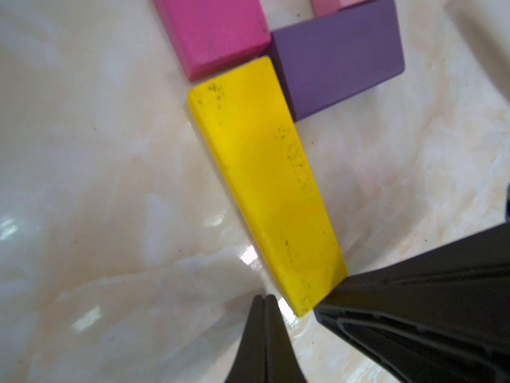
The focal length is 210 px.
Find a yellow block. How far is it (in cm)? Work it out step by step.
Location: (237, 105)
Edges: (225, 73), (323, 297)
Size in pixels = √((323 - 225)² + (297 - 73)²) = 244 px
Physical size ≈ 8.8 cm
Depth = focal length × physical size / size in pixels = 210 × 8.8 / 244 = 7.6 cm
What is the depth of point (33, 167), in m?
0.063
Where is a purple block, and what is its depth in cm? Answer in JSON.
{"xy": [337, 53], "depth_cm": 8.3}
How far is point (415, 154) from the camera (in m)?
0.127
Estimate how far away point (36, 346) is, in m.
0.068
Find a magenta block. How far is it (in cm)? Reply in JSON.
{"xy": [218, 33], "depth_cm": 6.5}
